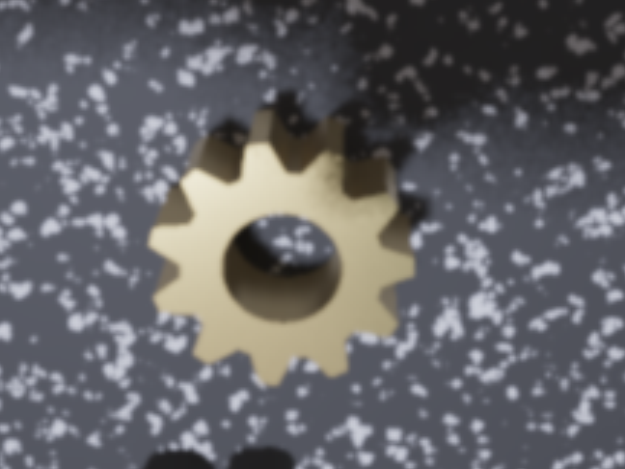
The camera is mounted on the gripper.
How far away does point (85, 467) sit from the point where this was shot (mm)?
~169 millimetres
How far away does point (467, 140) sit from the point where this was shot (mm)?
~150 millimetres
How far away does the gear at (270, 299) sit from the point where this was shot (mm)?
~151 millimetres
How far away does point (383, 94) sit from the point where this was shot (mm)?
~148 millimetres
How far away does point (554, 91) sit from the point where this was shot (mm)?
~147 millimetres
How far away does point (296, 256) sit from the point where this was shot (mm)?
~156 millimetres
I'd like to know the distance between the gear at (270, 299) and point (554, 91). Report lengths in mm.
~41 millimetres
